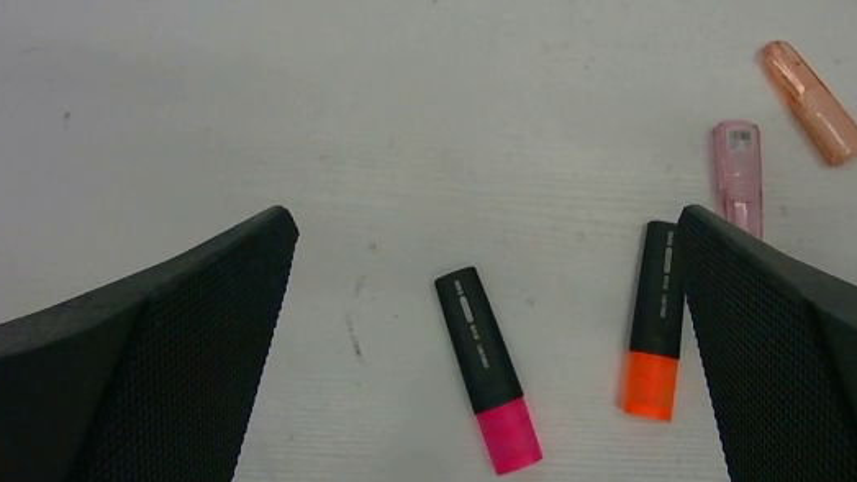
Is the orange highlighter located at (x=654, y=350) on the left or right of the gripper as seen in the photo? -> Measured against the claw, the orange highlighter located at (x=654, y=350) lies right.
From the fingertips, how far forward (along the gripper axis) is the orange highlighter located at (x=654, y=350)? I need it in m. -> Measured along the approach axis, the fingertips are short of the orange highlighter located at (x=654, y=350) by 0.065 metres.
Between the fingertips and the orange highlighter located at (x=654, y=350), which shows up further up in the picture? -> The fingertips are further up in the picture.
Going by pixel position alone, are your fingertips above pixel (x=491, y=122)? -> No.
